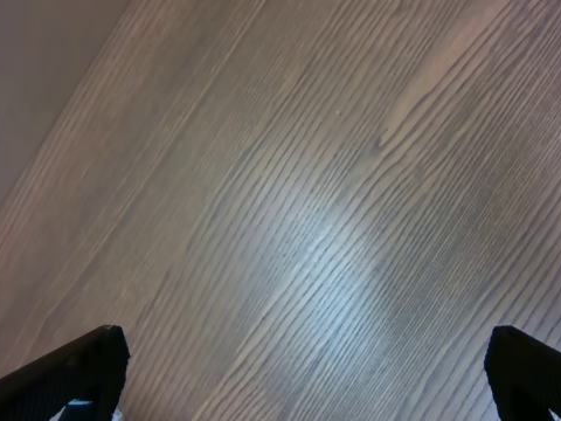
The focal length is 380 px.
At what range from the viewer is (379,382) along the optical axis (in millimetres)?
366

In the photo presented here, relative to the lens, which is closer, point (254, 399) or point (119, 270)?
point (254, 399)

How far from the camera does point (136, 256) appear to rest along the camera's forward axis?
45.6 cm

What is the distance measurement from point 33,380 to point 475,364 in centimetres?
37.4

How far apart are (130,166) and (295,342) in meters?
0.285

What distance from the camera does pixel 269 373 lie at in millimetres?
398

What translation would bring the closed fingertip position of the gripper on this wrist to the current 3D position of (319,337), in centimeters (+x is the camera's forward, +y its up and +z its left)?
(29.2, -9.5, -3.6)

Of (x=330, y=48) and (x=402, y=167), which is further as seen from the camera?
(x=330, y=48)

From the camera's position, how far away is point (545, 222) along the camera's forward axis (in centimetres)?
34.0

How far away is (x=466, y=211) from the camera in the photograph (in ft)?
1.181

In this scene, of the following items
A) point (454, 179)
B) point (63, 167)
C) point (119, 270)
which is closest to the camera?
point (454, 179)

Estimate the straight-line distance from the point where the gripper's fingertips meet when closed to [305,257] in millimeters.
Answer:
306

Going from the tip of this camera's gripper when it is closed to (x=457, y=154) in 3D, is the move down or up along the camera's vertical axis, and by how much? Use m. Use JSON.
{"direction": "up", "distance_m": 0.090}

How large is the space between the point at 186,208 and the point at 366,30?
282mm

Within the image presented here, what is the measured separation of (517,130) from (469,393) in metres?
0.255

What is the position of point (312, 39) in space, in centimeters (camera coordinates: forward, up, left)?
(42.3, 19.3, -3.7)

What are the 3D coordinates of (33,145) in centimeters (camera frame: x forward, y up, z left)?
(50.9, 8.5, 32.3)

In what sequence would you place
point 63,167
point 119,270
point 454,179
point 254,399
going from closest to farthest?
point 454,179 → point 254,399 → point 119,270 → point 63,167

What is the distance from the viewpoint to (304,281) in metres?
0.398

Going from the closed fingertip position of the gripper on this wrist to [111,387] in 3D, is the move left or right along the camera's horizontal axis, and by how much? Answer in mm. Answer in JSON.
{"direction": "left", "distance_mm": 46}

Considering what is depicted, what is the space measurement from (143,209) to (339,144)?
24.4 cm

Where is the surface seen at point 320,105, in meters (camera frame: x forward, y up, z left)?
(0.413, 0.114, -0.045)

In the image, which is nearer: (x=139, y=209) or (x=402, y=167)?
(x=402, y=167)

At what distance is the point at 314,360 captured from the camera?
1.267 ft

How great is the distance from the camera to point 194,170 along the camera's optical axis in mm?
447

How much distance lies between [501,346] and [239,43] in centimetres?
44.1

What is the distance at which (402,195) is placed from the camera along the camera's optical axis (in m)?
0.379
